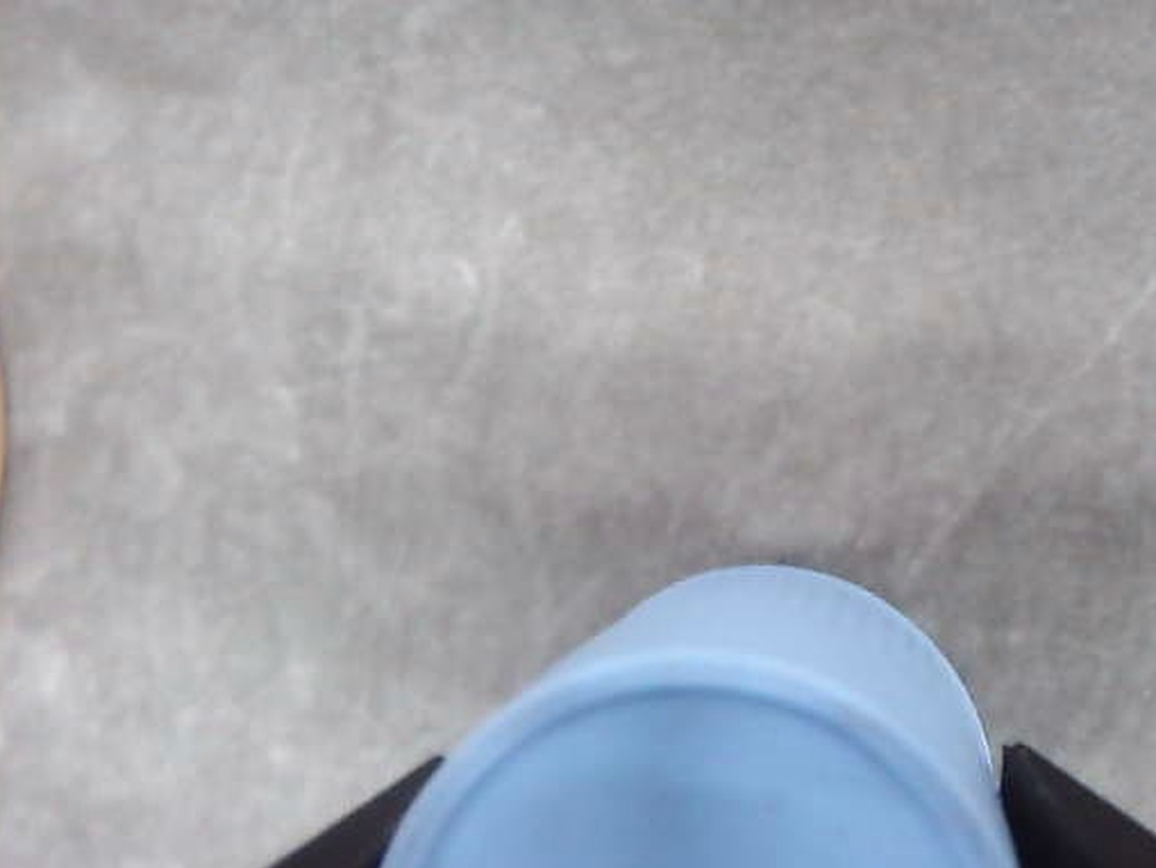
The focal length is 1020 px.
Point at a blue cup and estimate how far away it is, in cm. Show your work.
Location: (716, 862)
Edges: (400, 828), (1004, 828)
Size in pixels = 1004 - 400 = 604 px
Actual size ≈ 5.2 cm
Depth = focal length * actual size / size in pixels = 1020 * 5.2 / 604 = 8.8 cm
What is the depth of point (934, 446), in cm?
19.2
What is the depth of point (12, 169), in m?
0.22
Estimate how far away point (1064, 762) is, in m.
0.18
